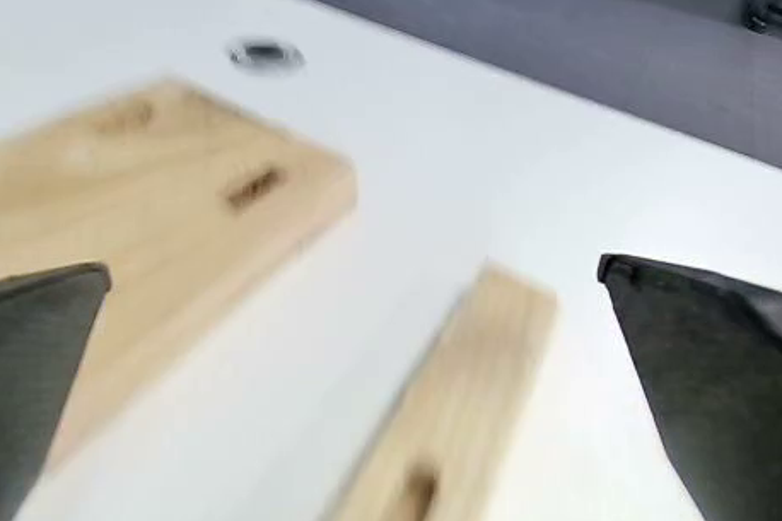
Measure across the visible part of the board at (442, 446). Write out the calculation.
Real size ≈ 3.3 cm
Endpoints: (392, 417), (492, 476)
Size in the image = √((492 - 392)² + (476 - 417)²) = 116 px
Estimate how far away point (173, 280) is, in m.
0.191
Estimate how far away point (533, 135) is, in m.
0.346
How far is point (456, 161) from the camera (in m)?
0.316
